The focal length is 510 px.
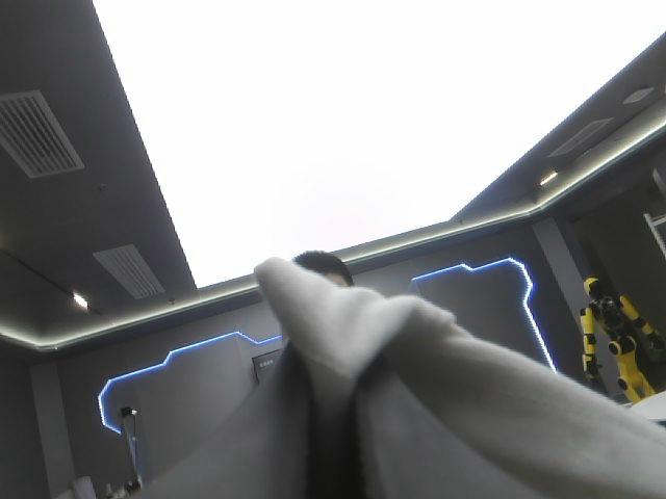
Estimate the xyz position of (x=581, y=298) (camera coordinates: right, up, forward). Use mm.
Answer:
(2737, -816, 5636)

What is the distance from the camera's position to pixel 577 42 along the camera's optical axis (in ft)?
8.717

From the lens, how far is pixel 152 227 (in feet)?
10.562

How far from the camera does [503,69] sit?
270.8 centimetres

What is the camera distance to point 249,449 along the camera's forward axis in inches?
2.72

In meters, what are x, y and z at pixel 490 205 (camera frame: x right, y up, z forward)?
(1.781, 0.206, 5.686)

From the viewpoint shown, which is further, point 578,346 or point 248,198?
point 578,346

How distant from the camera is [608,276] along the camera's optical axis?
18.264ft

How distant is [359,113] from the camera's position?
2706 millimetres

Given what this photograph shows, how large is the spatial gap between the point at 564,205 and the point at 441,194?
89.75 inches

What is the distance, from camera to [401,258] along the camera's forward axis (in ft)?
18.590

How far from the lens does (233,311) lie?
17.981 ft

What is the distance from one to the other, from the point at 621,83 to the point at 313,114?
219.8 centimetres

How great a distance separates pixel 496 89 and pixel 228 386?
3.774 m

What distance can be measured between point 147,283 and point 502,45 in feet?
10.289

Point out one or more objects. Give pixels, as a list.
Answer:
- T-shirt (343, 312)

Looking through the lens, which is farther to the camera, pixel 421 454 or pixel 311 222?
pixel 311 222

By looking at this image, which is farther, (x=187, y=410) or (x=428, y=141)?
(x=187, y=410)
